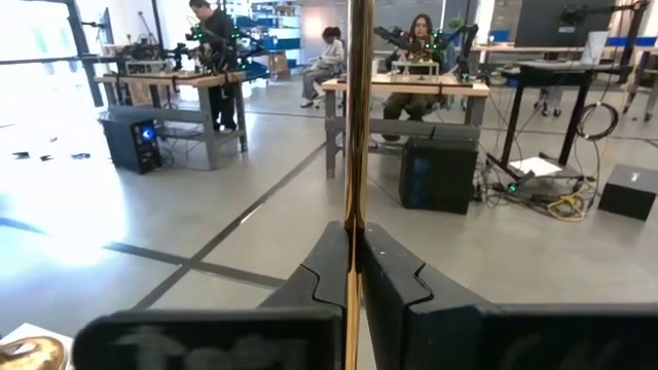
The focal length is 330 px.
[request] The surface at 490,268 — depth?
[reply] 6 feet from the camera.
[request] If I'm looking through this camera, how far away is the surface at 33,35?
[reply] The camera is 13 feet from the surface at 33,35.
[request] Based on this photo, what's the distance between the surface at 490,268 and the tall brass candle stick located at 358,122?
[reply] Straight line: 6 feet.
[request] How much distance separates the camera from the surface at 267,170?
[reply] I'd estimate 10 feet.
